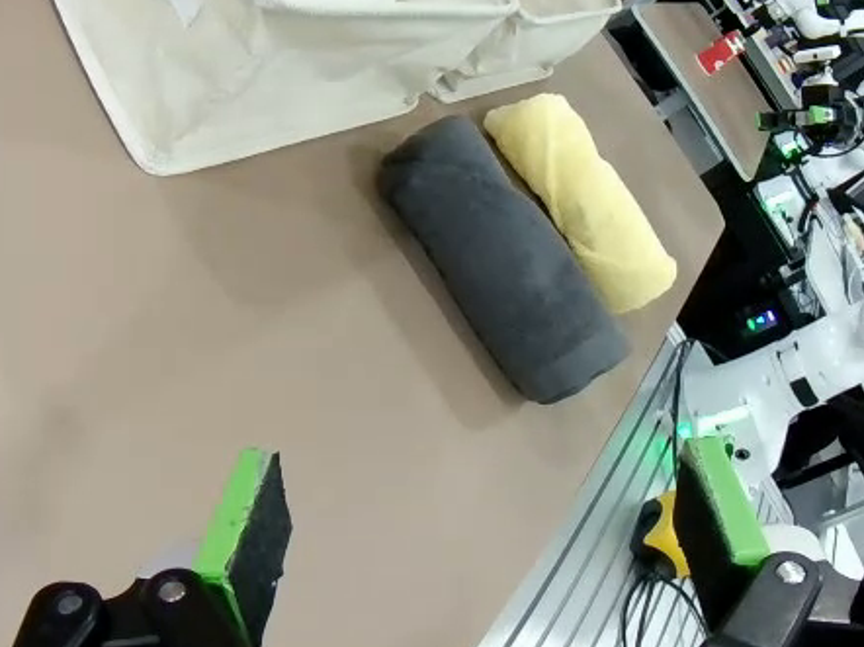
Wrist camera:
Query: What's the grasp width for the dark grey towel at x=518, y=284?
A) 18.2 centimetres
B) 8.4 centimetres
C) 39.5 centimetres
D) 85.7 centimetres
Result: B
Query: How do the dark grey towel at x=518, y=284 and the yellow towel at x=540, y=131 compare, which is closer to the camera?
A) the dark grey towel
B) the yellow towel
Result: A
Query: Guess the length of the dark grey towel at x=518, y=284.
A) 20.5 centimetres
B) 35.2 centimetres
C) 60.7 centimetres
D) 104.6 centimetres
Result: A
